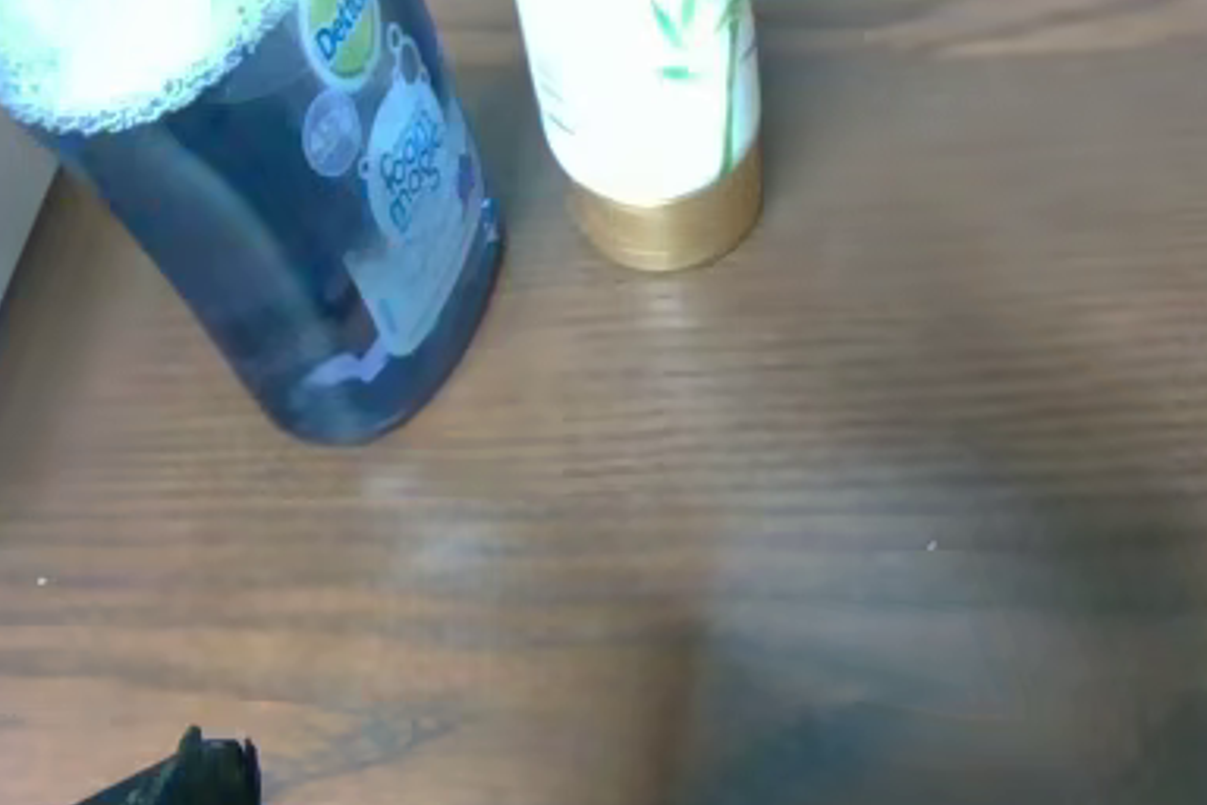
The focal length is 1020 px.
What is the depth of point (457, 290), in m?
0.224
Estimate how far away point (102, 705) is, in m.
0.195
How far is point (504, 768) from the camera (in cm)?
18.6
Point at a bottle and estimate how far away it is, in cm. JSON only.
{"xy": [209, 55], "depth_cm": 15.1}
